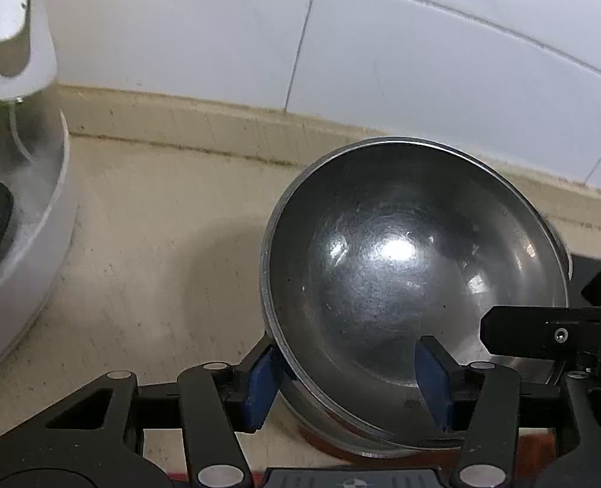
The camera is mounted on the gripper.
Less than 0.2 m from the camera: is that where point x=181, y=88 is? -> No
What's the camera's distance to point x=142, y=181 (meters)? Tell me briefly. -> 0.336 m, roughly.
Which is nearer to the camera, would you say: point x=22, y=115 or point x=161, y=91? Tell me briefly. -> Looks like point x=22, y=115.
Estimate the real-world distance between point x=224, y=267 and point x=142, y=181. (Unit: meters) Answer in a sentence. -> It comes to 0.106 m.
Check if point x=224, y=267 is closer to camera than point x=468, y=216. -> No
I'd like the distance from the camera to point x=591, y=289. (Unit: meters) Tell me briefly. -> 0.321 m, roughly.
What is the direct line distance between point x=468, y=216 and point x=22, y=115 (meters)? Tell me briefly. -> Roughly 0.249 m.
